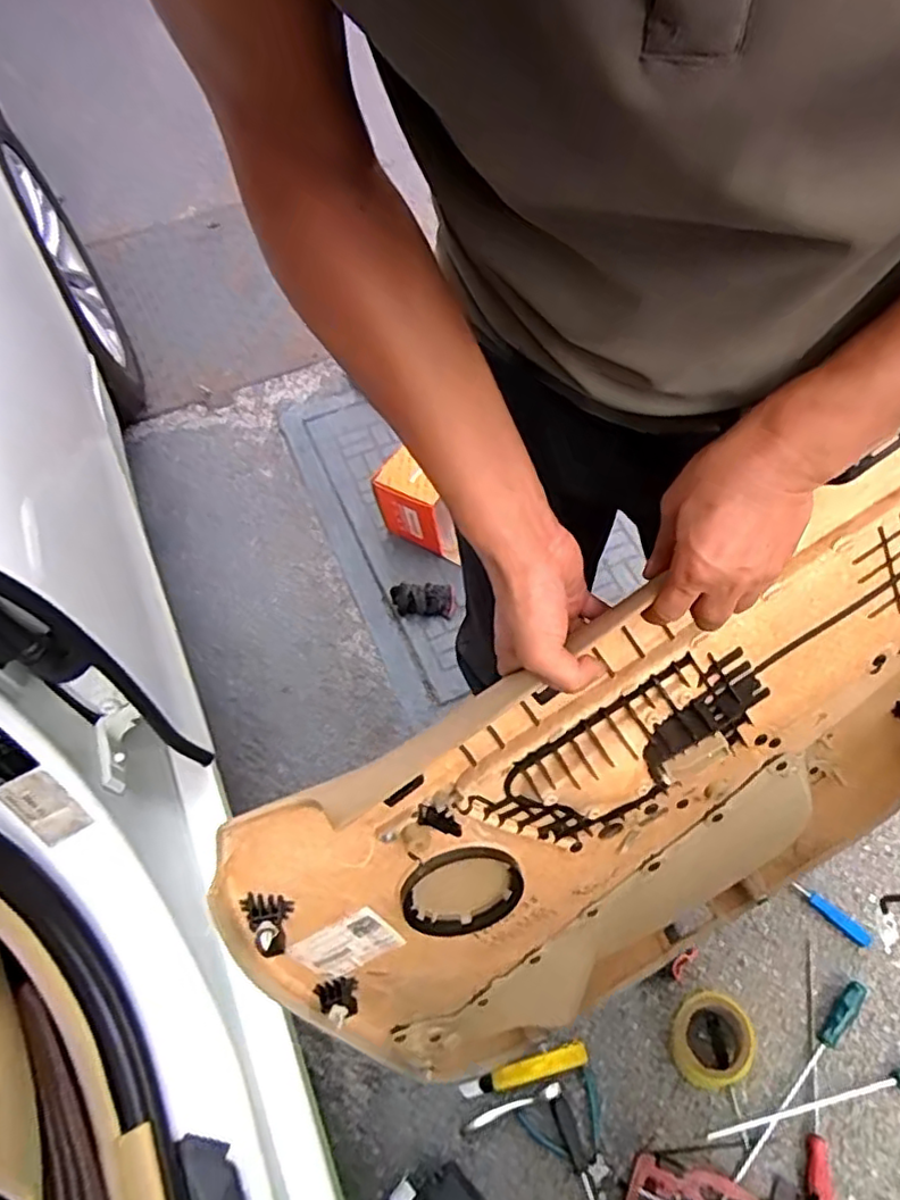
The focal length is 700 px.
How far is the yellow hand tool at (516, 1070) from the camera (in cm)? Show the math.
Edge pixels: (464, 1097), (587, 1050)
True size parallel to the image plane ≈ 18.6 cm
Apparent size = √((587 - 464)² + (1097 - 1050)²) = 132 px
Distance from the camera = focal length × true size / apparent size = 700 × 18.6 / 132 = 98.6 cm
